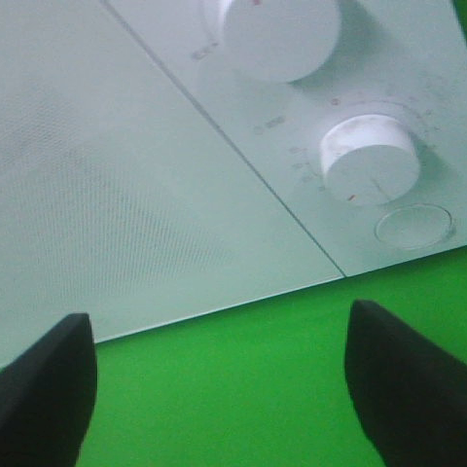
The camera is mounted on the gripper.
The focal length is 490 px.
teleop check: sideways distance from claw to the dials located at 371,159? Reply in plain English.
The left/right displacement of the dials located at 371,159 relative to the tool tip is 0.064 meters right.
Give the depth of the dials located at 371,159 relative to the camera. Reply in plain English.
The distance from the camera to the dials located at 371,159 is 0.188 meters.
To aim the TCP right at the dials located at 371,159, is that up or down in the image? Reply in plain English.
From the wrist cam's viewpoint, getting the tool on the dials located at 371,159 means going up.
